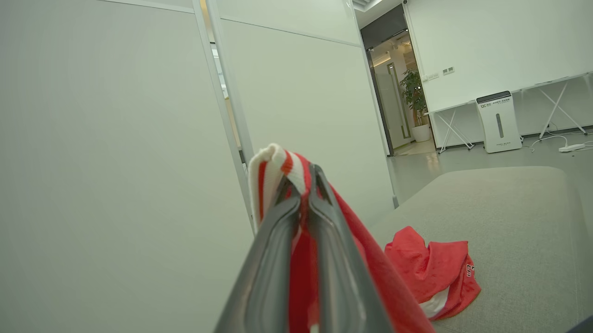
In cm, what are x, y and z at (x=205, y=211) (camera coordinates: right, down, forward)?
(-28.5, 16.2, 71.3)

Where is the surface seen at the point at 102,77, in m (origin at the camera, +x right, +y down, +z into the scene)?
(-0.511, -0.216, 0.577)

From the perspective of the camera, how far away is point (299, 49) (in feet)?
3.521

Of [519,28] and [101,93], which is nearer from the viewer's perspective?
[101,93]

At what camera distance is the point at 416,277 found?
41.6 centimetres

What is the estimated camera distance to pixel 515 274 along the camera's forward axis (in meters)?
0.411

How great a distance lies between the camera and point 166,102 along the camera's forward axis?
0.678m

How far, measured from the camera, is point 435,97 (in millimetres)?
3487

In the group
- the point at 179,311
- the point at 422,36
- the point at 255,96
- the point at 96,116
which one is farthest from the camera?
the point at 422,36

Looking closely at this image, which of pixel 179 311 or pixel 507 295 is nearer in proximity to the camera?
pixel 507 295

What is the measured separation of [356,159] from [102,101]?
3.570 ft

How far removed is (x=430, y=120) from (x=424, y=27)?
4.675 feet

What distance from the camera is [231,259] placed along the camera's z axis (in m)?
0.744

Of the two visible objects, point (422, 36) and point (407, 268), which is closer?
point (407, 268)

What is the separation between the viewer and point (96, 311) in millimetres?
511

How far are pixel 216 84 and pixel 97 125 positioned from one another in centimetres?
36.6

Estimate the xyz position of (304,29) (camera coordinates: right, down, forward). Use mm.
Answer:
(40, -638, 1105)

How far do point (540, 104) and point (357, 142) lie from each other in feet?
10.192

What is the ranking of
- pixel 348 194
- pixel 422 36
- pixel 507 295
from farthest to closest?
1. pixel 422 36
2. pixel 348 194
3. pixel 507 295

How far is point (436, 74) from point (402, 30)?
3.322 ft

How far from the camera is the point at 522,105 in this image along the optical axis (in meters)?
2.815

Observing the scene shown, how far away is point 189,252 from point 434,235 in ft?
2.285

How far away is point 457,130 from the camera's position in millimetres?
3424
